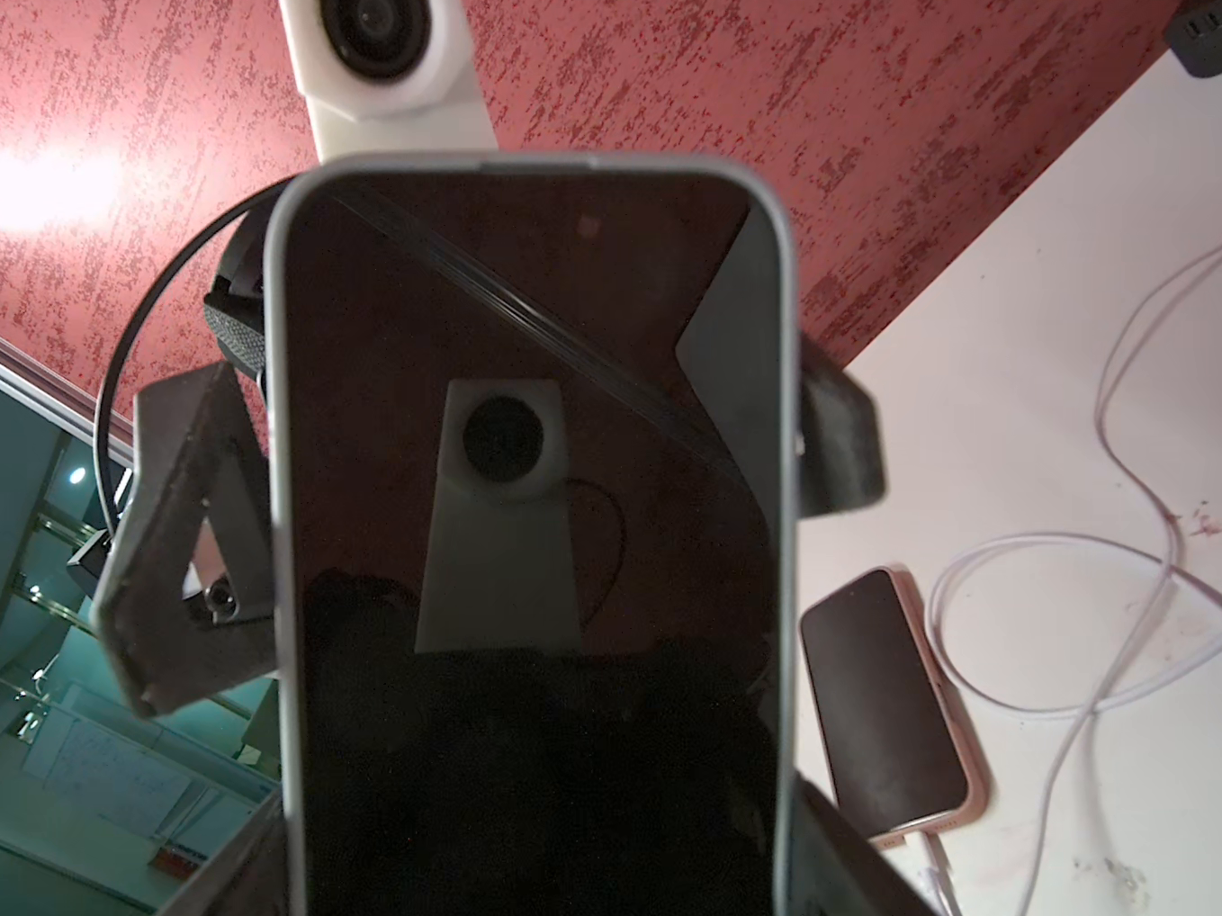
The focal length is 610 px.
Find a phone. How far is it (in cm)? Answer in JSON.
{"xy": [896, 734], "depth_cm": 32.5}
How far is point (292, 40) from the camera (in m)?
0.118
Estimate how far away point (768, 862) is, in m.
0.088
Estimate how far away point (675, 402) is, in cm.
8.6
